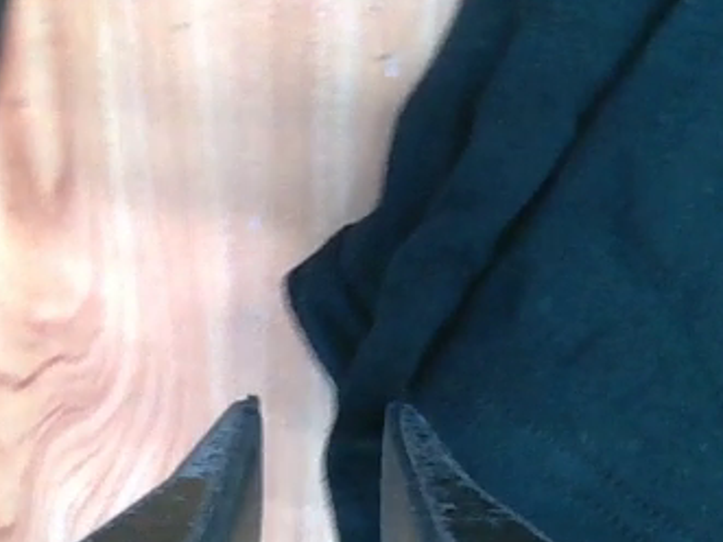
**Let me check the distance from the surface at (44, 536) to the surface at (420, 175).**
approximately 13.0 cm

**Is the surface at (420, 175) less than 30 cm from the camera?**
yes

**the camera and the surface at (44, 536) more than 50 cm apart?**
no

